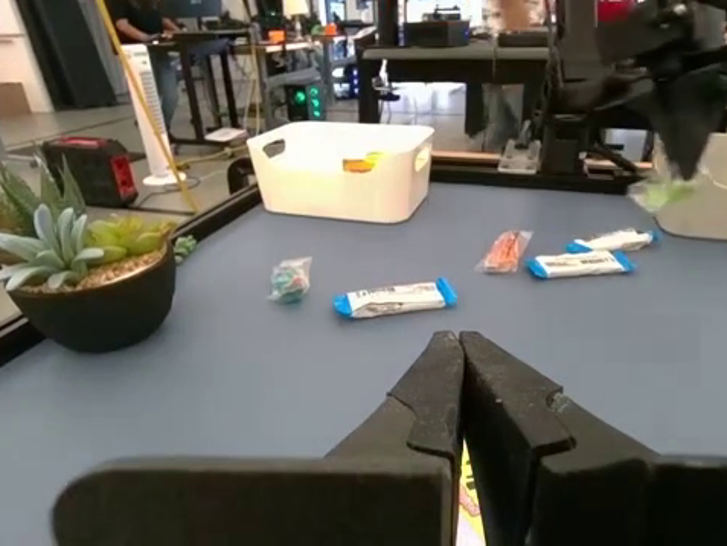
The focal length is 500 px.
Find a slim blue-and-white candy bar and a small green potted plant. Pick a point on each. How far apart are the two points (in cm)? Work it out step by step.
Slim blue-and-white candy bar: pixel (400, 299), depth ≈ 37.5 cm
Small green potted plant: pixel (84, 272), depth ≈ 29.9 cm
Gap in the image plane ≈ 19.2 cm
Depth gap = 37.5 - 29.9 = 7.6 cm
Total distance = sqrt(gap in the image plane^2 + depth gap^2) = sqrt(19.2^2 + 7.6^2) = 20.6 cm
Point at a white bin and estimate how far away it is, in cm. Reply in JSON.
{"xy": [297, 151], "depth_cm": 64.1}
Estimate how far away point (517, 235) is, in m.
0.474
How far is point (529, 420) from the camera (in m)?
0.066
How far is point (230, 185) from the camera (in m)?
0.672
